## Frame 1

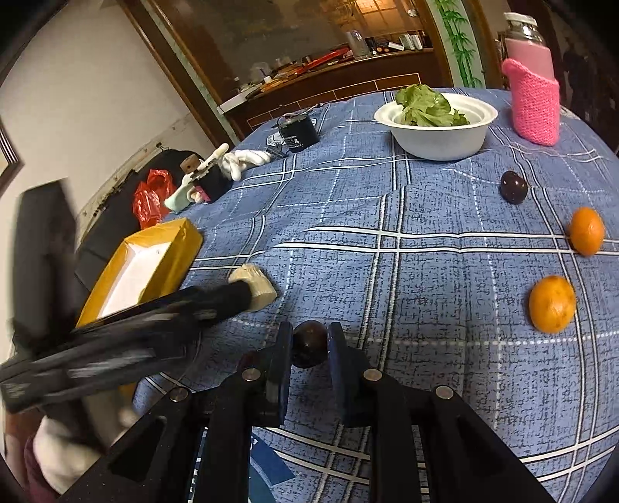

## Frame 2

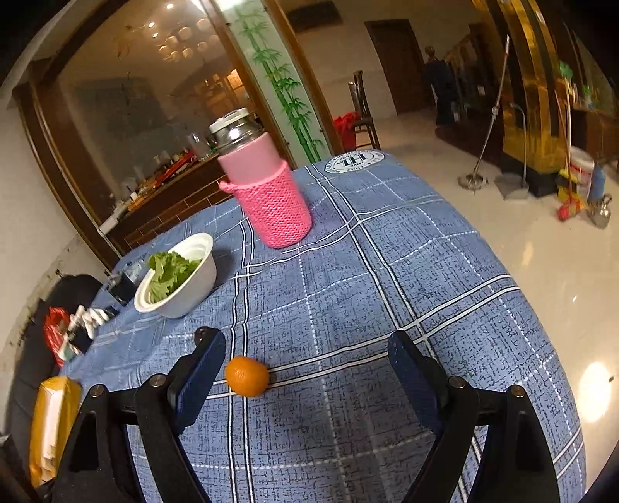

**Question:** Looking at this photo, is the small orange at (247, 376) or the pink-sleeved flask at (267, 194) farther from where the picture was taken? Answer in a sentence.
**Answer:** It would be the pink-sleeved flask.

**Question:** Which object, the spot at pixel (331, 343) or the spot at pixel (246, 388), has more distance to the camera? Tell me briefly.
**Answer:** Probably the spot at pixel (331, 343).

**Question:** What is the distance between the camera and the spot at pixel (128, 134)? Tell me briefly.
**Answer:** 91.8cm.

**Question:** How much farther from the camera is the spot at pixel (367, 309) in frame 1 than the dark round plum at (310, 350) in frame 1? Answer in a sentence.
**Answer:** I'd say 3.6cm.

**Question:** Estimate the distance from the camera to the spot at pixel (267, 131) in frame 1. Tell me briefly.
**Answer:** Around 54.3cm.

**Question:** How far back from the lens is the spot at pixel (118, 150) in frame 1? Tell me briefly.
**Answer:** Depth: 101.1cm.

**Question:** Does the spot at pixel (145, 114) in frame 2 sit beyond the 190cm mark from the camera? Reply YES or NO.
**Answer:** NO

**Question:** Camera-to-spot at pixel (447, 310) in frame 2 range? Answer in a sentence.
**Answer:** That's 16.2cm.

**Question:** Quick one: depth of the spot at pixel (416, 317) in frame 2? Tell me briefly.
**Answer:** Maybe 17.3cm.

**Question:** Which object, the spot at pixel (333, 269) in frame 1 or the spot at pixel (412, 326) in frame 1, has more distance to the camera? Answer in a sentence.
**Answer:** The spot at pixel (333, 269) in frame 1 is deeper.

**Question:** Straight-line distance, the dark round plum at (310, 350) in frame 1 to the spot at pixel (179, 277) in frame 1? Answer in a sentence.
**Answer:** That's roughly 22.0cm.

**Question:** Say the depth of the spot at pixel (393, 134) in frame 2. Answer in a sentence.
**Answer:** It's about 279.0cm away.

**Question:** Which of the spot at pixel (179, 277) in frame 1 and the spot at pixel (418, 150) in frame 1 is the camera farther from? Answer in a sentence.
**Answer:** That's the spot at pixel (179, 277) in frame 1.

